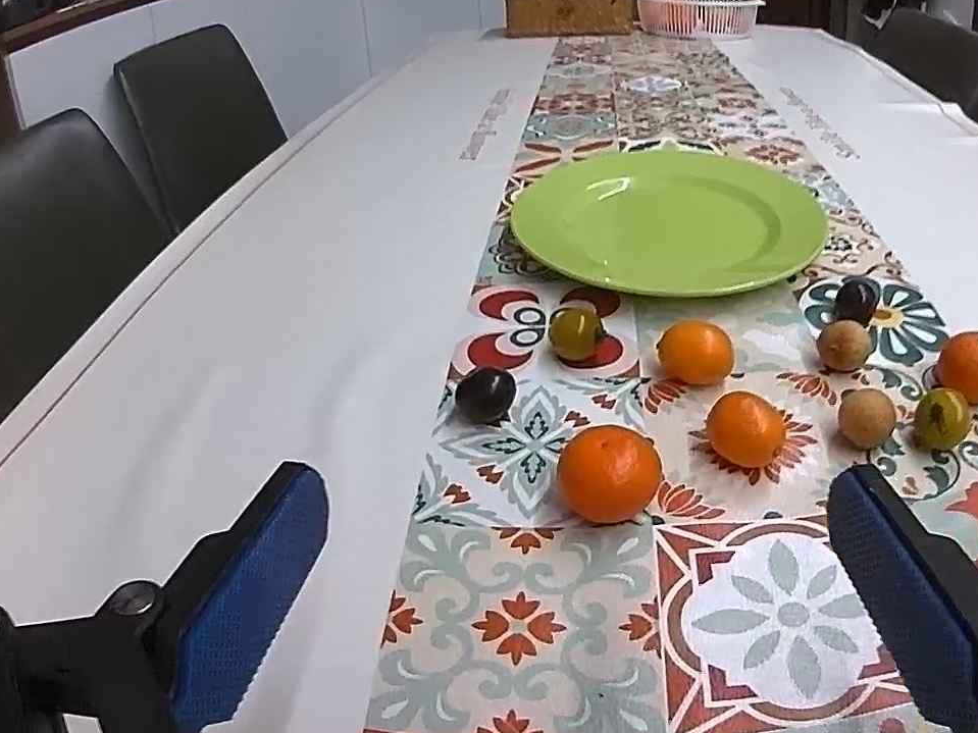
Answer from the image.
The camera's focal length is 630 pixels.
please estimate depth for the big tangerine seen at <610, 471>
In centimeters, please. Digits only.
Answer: 22.8
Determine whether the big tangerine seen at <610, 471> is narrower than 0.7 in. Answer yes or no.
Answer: No
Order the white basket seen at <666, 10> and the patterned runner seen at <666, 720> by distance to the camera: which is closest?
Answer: patterned runner
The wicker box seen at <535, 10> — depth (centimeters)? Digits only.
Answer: 117.6
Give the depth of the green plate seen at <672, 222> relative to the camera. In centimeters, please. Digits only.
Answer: 45.3
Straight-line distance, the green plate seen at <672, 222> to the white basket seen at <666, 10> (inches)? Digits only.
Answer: 34.3
